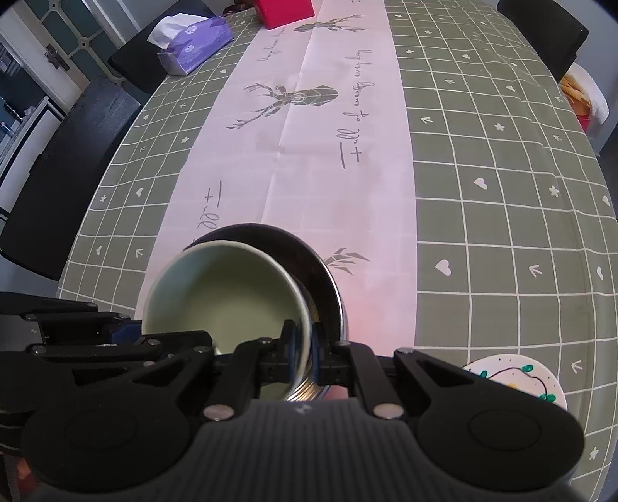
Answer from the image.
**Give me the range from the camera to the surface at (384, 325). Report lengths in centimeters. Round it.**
About 23 centimeters

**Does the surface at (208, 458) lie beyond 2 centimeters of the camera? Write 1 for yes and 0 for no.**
1

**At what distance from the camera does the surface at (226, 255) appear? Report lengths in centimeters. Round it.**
About 15 centimeters

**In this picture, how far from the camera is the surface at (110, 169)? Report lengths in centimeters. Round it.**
About 43 centimeters

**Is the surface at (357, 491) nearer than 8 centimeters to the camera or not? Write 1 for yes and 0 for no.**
1

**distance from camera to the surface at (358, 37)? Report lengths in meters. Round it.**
About 0.41 meters

